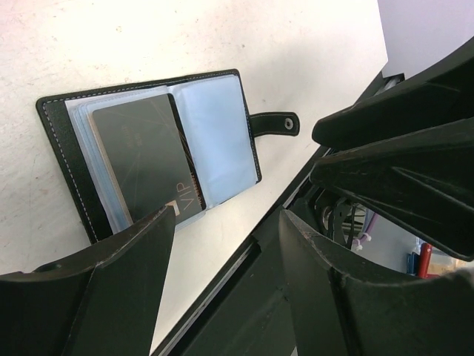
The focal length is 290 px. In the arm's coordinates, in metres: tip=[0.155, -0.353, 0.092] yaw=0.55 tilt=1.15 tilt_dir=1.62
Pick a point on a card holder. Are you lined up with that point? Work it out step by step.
Card holder: pixel (216, 124)
Where the gripper would land if lowered vertically: (150, 208)
Gap right in the image ~ 0.049 m
Gap up in the image ~ 0.065 m
Image right, in the arm's axes = (cos(yaw), sin(yaw)) = (cos(0.55), sin(0.55)) = (0.853, 0.523)
Image up, in the arm's axes = (-sin(yaw), cos(yaw)) = (-0.523, 0.853)
Move = gap right * image right + gap up * image up = 0.049 * (0.853, 0.523) + 0.065 * (-0.523, 0.853) = (0.008, 0.081) m
Target = tip + move = (0.155, -0.353) + (0.008, 0.081) = (0.163, -0.272) m
Length of the move = sqrt(0.008**2 + 0.081**2) = 0.081 m
Lined up (within 0.02 m)? 0.081 >= 0.02, so no
